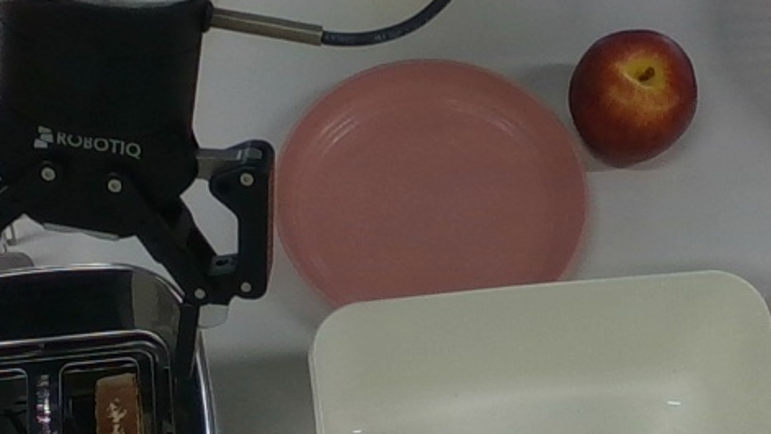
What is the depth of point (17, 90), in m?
0.53
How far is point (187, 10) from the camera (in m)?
0.53
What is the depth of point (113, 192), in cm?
55.4
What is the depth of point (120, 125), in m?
0.53
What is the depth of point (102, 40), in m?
0.51
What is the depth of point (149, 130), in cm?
53.4
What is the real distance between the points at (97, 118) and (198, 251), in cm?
9.0
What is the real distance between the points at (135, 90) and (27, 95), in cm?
3.9
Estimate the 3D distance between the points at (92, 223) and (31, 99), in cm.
6.5
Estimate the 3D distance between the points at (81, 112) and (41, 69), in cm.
2.0
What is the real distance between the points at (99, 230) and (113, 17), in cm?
9.7
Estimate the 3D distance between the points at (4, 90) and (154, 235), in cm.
7.9
